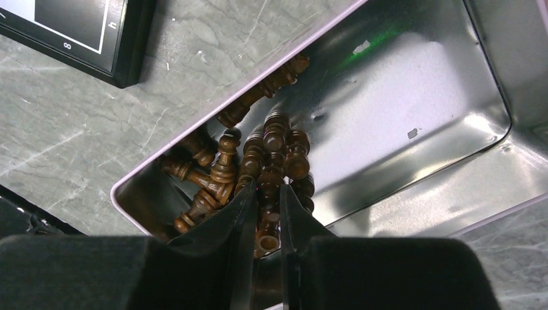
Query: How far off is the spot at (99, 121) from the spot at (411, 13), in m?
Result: ~0.188 metres
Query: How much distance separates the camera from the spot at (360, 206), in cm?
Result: ~18.9 centimetres
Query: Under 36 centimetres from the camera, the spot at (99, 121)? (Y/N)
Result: Y
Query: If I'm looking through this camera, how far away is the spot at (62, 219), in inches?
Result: ~8.5 inches
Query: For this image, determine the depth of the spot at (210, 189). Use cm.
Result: ~16.8 centimetres
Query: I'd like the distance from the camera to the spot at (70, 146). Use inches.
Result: ~7.3 inches
